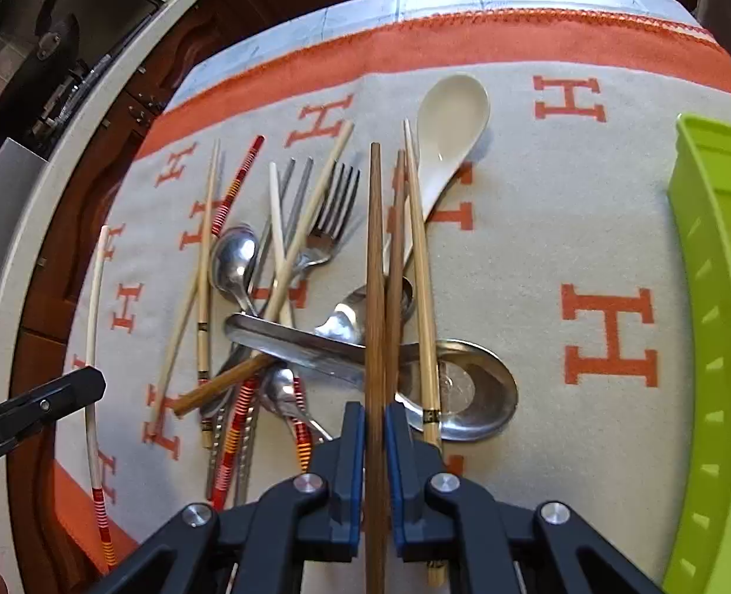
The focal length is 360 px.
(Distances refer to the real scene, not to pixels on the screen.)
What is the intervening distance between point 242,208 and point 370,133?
0.103 meters

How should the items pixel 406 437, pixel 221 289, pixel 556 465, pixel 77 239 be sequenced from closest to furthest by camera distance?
pixel 406 437
pixel 556 465
pixel 221 289
pixel 77 239

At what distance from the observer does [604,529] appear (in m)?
0.102

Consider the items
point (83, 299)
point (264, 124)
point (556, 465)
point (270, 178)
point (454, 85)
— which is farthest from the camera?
point (83, 299)

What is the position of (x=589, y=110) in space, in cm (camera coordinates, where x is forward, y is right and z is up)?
(16.6, 13.4, 11.6)

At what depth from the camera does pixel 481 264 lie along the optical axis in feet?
0.534

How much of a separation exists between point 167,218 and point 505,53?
1.011 feet

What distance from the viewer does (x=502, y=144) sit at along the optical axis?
0.180m

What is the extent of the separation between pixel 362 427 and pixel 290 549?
4.9cm

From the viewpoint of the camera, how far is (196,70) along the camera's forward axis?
0.426 metres

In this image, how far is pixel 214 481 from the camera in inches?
6.92

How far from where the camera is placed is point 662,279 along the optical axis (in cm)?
12.6

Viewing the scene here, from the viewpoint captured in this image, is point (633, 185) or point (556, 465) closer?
point (556, 465)

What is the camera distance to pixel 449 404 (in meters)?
0.147

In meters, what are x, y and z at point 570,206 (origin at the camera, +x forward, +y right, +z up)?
(0.155, 0.101, 0.047)

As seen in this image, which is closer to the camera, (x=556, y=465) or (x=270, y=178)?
(x=556, y=465)

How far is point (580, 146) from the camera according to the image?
0.530 ft

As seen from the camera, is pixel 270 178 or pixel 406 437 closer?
pixel 406 437

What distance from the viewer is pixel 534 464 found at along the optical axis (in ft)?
0.410

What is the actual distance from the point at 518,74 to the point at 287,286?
0.671 feet

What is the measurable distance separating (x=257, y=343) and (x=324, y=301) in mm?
44

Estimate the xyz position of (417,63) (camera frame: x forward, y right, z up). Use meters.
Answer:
(0.229, 0.038, 0.177)

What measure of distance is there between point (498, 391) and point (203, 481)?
176 millimetres
